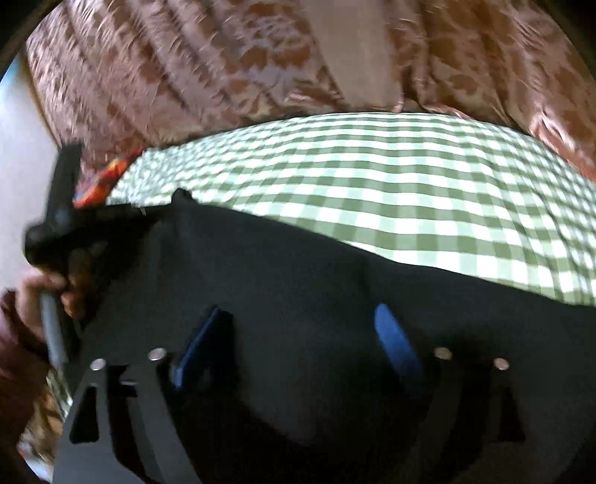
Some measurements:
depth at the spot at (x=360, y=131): 0.240m
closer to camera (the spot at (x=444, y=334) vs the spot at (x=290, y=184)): the spot at (x=444, y=334)
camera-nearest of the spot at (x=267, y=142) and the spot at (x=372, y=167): the spot at (x=372, y=167)
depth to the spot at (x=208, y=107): 0.355m
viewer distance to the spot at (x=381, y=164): 0.195m
